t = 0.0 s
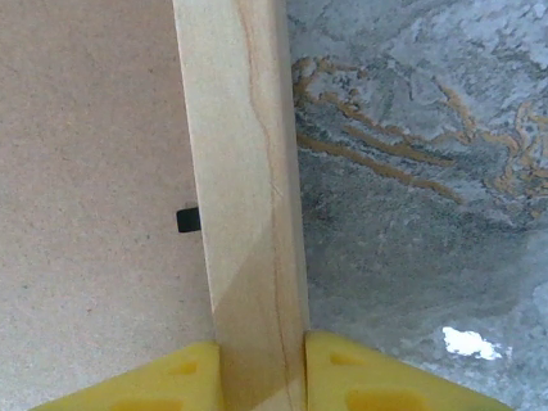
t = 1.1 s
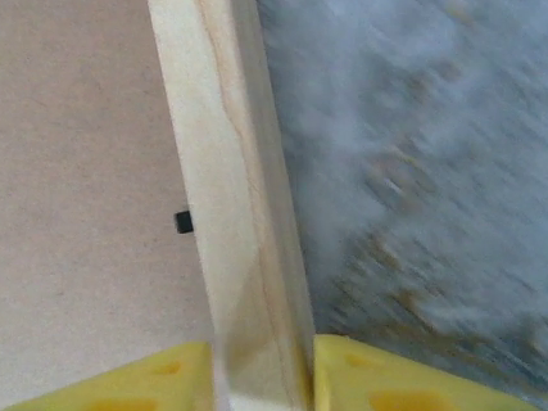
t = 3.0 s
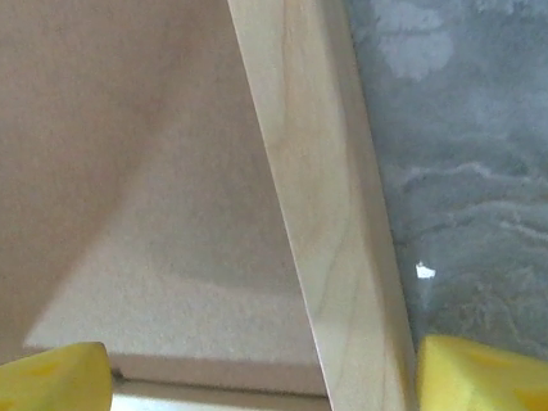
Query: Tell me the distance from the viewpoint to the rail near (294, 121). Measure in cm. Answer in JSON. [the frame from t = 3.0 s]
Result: {"estimate_cm": 8.5}
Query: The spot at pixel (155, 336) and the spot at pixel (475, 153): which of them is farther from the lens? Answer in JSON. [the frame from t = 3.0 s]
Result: {"estimate": "spot at pixel (155, 336)"}
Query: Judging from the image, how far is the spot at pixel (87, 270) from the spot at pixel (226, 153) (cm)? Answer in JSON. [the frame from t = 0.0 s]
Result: {"estimate_cm": 4.8}
